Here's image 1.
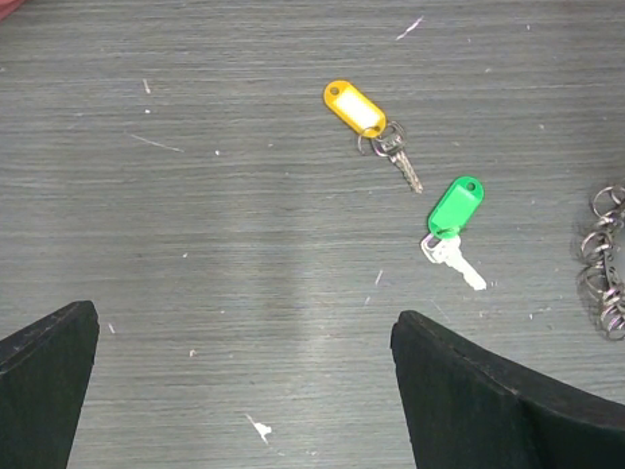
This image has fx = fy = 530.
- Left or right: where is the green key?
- right
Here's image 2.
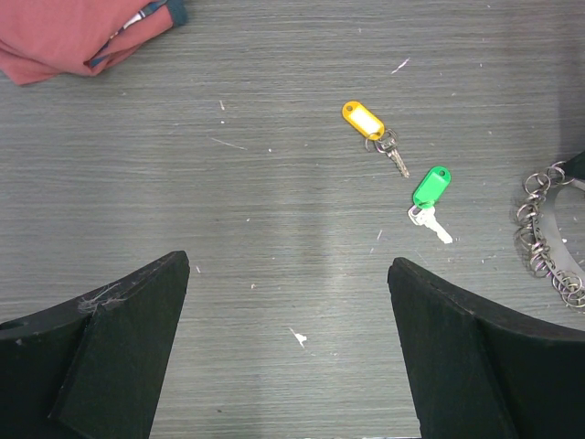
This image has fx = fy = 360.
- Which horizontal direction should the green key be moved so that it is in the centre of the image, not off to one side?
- left
